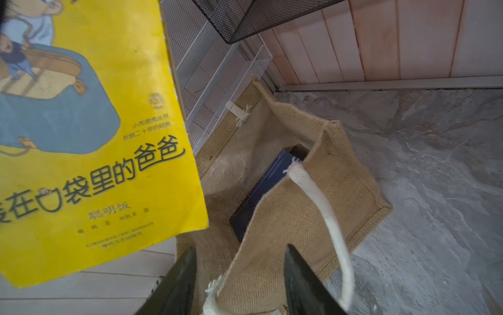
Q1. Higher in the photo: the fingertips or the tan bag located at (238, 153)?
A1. In the photo, the tan bag located at (238, 153) appears higher than the fingertips.

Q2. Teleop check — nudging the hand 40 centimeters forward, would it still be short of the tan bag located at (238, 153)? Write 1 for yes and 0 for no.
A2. 0

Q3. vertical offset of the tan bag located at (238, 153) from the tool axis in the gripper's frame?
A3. In the end effector's frame, the vertical correction needed to align with the tan bag located at (238, 153) is 4.4 centimeters down.

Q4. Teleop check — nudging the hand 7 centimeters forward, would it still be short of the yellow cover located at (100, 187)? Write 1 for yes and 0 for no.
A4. 0

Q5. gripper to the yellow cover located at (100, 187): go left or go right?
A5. With respect to the fingers, the yellow cover located at (100, 187) is located on the left.

